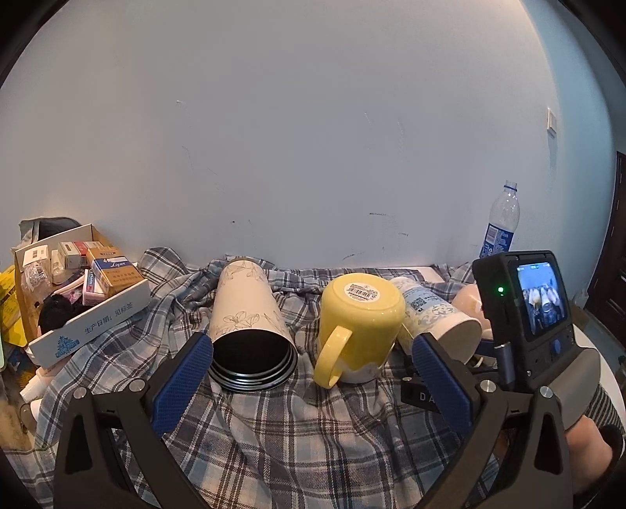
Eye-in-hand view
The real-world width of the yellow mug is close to 72 millimeters.
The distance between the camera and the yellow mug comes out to 199 millimeters.
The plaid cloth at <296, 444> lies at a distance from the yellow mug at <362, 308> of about 133 millimeters.
